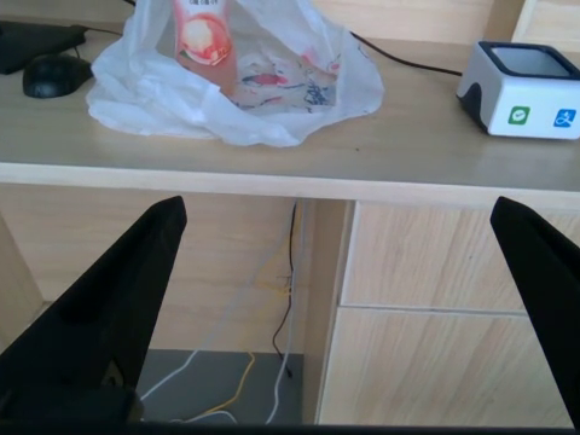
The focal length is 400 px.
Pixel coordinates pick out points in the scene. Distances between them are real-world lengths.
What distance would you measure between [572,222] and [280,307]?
2.839 ft

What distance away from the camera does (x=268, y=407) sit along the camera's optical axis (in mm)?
1131

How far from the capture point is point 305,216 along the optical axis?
0.907 meters

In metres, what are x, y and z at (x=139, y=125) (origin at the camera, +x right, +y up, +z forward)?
(-0.135, 0.083, 0.368)

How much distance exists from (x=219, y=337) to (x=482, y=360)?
0.921 m

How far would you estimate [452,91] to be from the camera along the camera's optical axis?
0.502 meters

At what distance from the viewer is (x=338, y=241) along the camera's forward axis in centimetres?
38.5

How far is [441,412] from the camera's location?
0.524 meters

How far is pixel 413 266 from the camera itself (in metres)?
0.374

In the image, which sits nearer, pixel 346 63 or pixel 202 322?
pixel 346 63

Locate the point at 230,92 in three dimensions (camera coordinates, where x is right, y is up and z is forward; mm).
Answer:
(-67, 140, 457)

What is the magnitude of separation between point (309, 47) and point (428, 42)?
307mm

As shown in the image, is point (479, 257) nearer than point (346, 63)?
Yes

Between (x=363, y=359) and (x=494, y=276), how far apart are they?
0.180 metres

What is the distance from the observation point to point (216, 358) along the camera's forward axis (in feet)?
4.071

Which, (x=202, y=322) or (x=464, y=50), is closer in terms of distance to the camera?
(x=464, y=50)

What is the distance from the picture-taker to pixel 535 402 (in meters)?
0.505

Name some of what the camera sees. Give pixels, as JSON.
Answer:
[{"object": "clear plastic shopping bag", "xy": [288, 83]}]
